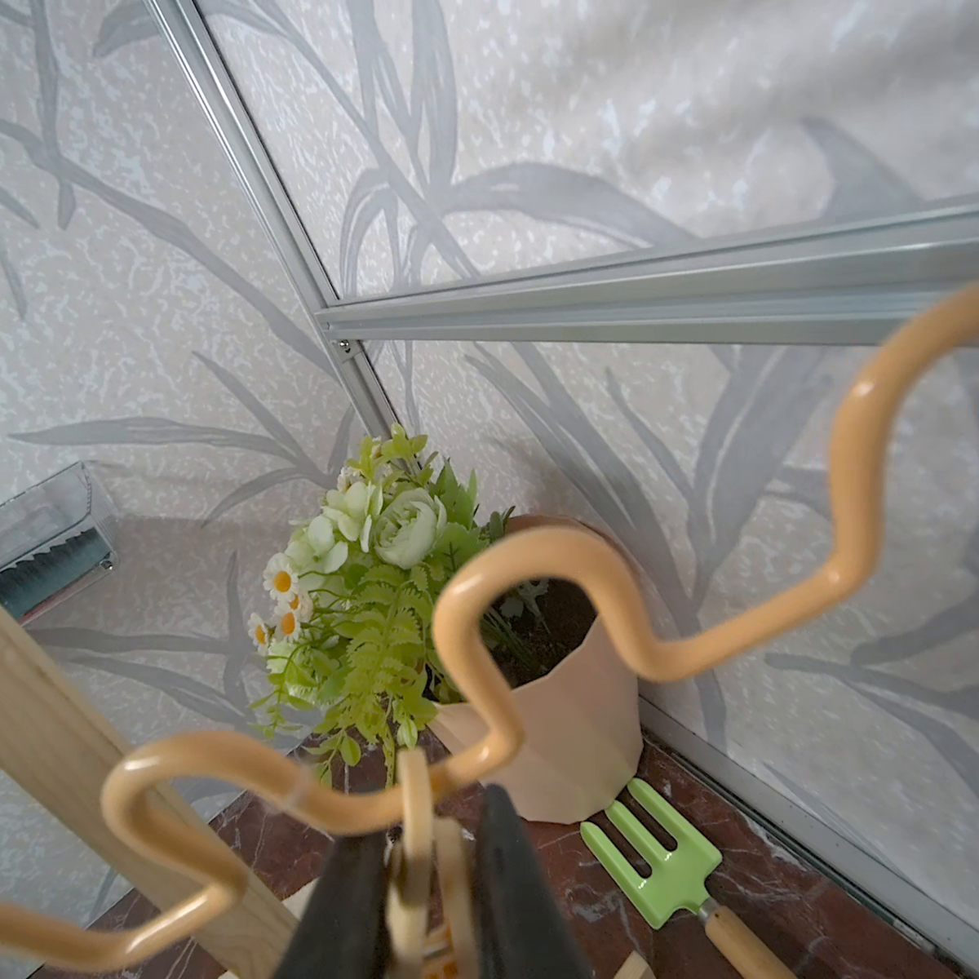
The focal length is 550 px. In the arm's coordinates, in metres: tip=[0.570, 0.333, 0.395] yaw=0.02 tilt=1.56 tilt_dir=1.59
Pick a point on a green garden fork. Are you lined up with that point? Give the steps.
Green garden fork: pixel (669, 892)
Where the gripper would land if lowered vertically: (429, 806)
Gap right in the picture ≈ 0.018 m
Gap up in the picture ≈ 0.168 m (measured parallel to the ground, though from here the point appears below the landing spot)
Picture right, in the arm's axes = (cos(yaw), sin(yaw)) = (cos(0.02), sin(0.02)) = (1.000, 0.020)
Picture up, in the arm's axes = (-sin(yaw), cos(yaw)) = (-0.020, 1.000)
Move = gap right · picture right + gap up · picture up = 0.018 · (1.000, 0.020) + 0.168 · (-0.020, 1.000) = (0.015, 0.168) m
Goal = tip + move = (0.570, 0.333) + (0.015, 0.168) = (0.585, 0.501) m
Length of the move = √(0.015² + 0.168²) = 0.169 m
Lined up (within 0.02 m)? 0.169 ≥ 0.02, so no
